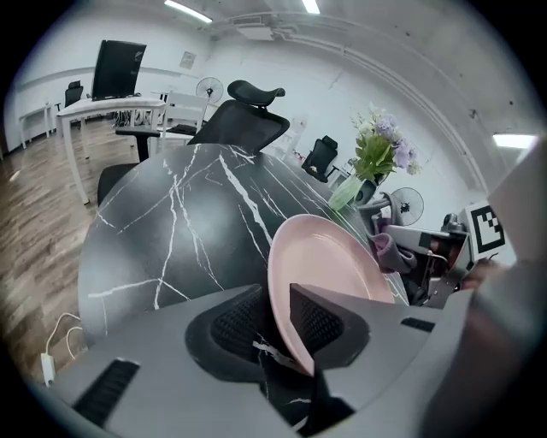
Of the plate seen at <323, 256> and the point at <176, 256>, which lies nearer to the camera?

point at <176, 256>

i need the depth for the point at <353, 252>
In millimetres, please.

234

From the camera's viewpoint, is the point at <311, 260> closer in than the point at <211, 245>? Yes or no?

no

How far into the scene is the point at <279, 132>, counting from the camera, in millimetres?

566

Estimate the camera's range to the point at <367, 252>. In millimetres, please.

218

